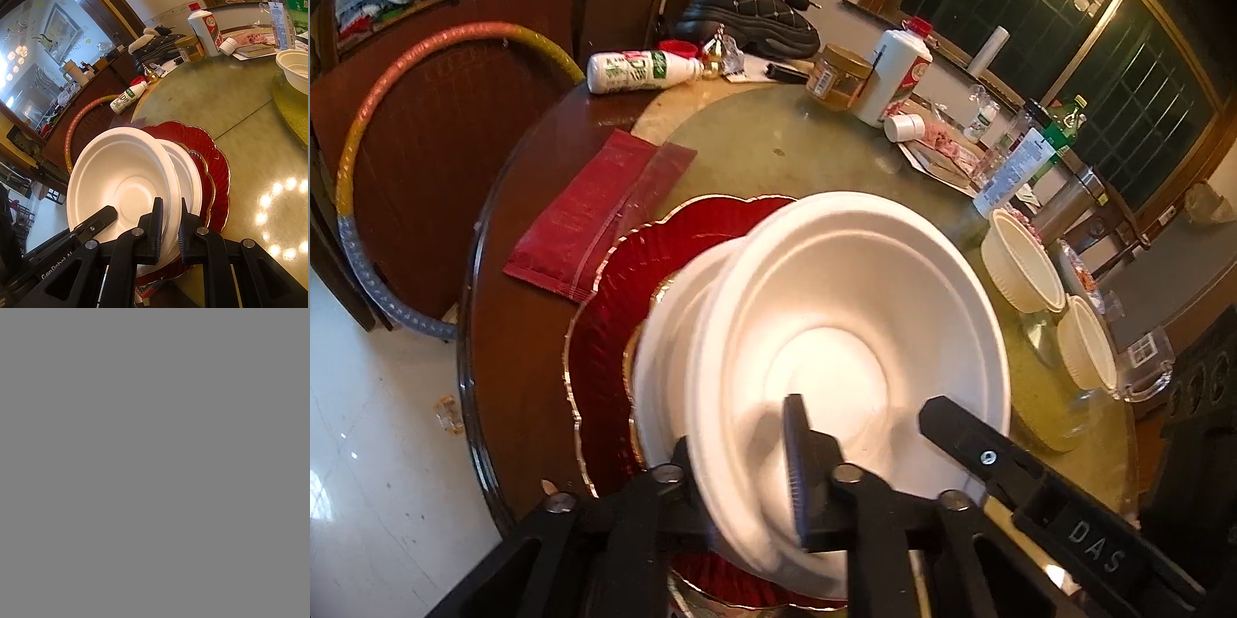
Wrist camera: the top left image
the white plate @ (188,175) → the red scalloped plate @ (218,165) length: 29 mm
measured depth of the round table @ (250,146): 199 mm
the round table @ (250,146)–the point at (289,143) distance: 66 mm
shallower of the point at (289,143) and the red scalloped plate @ (218,165): The red scalloped plate @ (218,165)
more remote of the point at (101,271) and the white plate @ (188,175): The white plate @ (188,175)
the point at (113,185) vs the point at (79,136) farther: The point at (79,136)
the point at (90,122) camera range: 1054 mm
range the point at (90,122) to the point at (57,111): 288 mm
